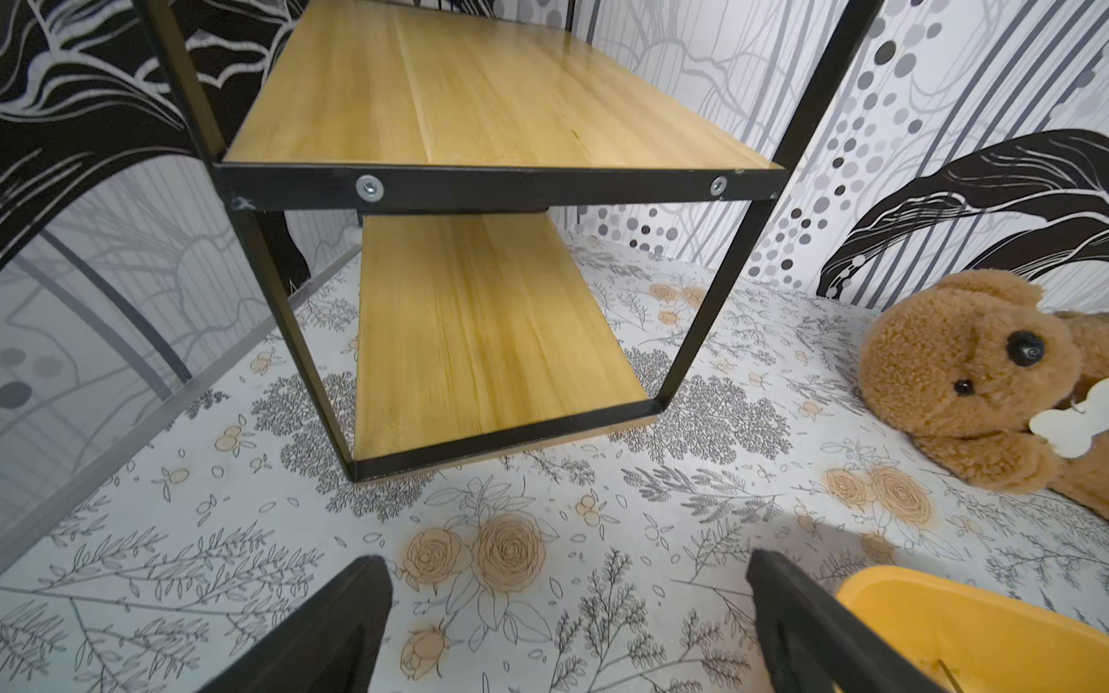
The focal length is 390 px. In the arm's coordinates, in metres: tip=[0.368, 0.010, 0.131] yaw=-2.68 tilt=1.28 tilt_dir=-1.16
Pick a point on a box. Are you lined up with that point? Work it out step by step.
Box: at (960, 624)
Going straight down, the gripper lands at: (513, 672)
Gap right in the image ≈ 0.199 m
Gap up in the image ≈ 0.013 m
Image right, in the arm's axes = (cos(yaw), sin(yaw)) = (cos(-2.68), sin(-2.68)) = (-0.895, -0.445)
Image up, in the arm's axes = (-sin(yaw), cos(yaw)) = (0.445, -0.895)
Move = gap right × image right + gap up × image up = 0.199 × (-0.895, -0.445) + 0.013 × (0.445, -0.895) = (-0.172, -0.100) m
New position = tip + move = (0.368, 0.010) + (-0.172, -0.100) = (0.196, -0.090) m
Length of the move = √((-0.172)² + (-0.100)²) = 0.199 m
Lined up (within 0.02 m)? 0.199 ≥ 0.02, so no
